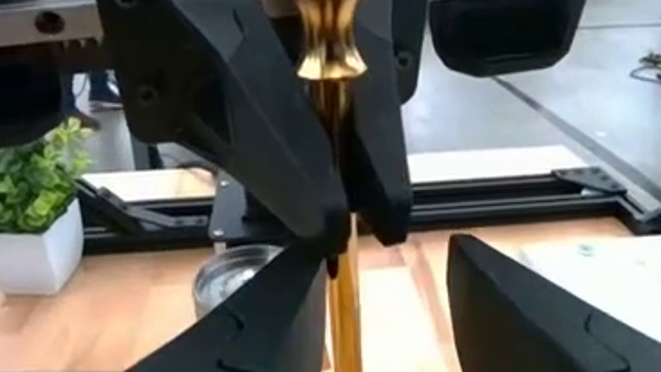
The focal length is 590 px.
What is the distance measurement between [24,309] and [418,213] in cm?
36.8

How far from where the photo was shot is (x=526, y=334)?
0.237 feet

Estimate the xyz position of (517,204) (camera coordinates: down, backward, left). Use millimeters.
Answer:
(19, -607, -195)

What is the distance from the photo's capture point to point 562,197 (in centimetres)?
62.0

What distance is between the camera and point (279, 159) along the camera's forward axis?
0.103 metres

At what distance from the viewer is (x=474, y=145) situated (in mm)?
2871

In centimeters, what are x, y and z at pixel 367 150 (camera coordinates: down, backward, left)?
(-0.6, -9.8, -0.6)

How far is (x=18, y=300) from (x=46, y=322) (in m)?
0.046

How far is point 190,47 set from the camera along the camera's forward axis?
0.114m

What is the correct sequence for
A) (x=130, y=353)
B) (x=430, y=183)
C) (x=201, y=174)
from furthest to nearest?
1. (x=201, y=174)
2. (x=430, y=183)
3. (x=130, y=353)

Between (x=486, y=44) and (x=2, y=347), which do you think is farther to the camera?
(x=2, y=347)

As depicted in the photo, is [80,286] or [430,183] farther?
[430,183]

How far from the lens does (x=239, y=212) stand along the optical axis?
58.8cm

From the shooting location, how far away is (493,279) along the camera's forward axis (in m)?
0.084

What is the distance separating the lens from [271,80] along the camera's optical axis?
0.349 ft

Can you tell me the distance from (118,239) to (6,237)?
10.9 cm

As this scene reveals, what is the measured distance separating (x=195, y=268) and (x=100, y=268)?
3.54 inches

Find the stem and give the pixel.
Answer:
[345, 325]
